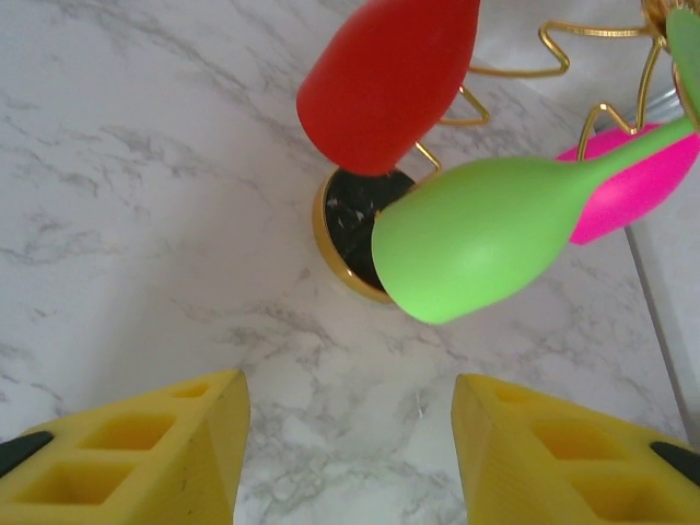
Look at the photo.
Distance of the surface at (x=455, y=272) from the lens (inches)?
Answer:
8.6 in
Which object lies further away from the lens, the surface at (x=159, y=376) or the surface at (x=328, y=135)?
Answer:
The surface at (x=159, y=376)
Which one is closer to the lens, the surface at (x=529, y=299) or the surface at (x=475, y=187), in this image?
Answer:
The surface at (x=475, y=187)
